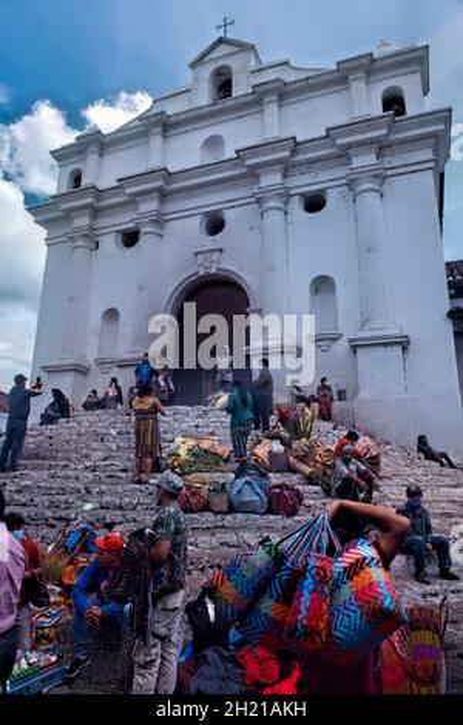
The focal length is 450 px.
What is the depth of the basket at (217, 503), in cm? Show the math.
Endpoints: (219, 490), (219, 514)
Physical span ~ 31.0 cm
Apparent span = 514 - 490 = 24 px
Distance = focal length * physical span / apparent span = 450 * 31.0 / 24 = 581.2 cm
